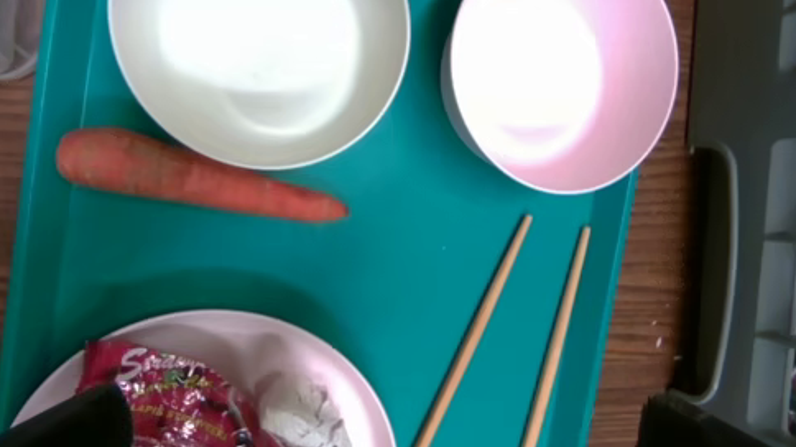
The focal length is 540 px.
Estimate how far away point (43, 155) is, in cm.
23.1
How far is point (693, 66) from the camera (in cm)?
32.1
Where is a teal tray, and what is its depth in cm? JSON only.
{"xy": [375, 280], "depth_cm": 28.3}
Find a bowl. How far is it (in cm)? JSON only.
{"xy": [259, 12], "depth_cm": 24.8}
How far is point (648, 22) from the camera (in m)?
0.262
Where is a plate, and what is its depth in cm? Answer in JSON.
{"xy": [244, 344], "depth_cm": 25.7}
